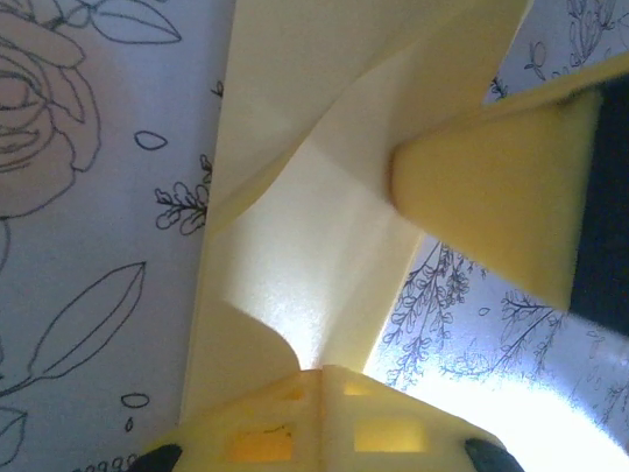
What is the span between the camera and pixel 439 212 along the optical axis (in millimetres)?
87

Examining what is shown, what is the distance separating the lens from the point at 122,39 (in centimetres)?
6.1

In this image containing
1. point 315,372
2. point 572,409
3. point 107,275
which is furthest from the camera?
point 572,409

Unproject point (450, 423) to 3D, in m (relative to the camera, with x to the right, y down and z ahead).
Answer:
(0.020, 0.028, 0.068)

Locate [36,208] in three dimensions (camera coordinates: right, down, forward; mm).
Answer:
(-36, -4, 59)

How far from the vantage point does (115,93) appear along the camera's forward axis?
0.204 feet

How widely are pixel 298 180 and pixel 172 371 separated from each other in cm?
3.9

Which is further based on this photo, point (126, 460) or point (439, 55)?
point (439, 55)

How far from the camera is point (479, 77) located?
0.109 metres

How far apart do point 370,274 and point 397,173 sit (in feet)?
0.073

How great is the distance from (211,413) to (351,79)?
0.211 ft

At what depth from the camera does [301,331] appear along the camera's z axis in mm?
89

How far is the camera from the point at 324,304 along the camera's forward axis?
91mm

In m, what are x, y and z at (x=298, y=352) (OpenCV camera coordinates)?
(-0.003, 0.023, 0.090)

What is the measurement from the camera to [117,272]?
0.067 meters

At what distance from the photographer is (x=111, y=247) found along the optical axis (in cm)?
6.6

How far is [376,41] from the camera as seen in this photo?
0.288 feet

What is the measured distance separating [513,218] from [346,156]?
32 mm

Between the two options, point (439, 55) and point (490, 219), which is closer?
point (490, 219)

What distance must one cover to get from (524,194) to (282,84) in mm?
44

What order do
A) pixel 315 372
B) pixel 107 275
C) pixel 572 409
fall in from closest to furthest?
pixel 107 275, pixel 315 372, pixel 572 409

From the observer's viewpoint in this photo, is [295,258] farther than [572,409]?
No

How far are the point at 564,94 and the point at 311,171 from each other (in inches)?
1.67
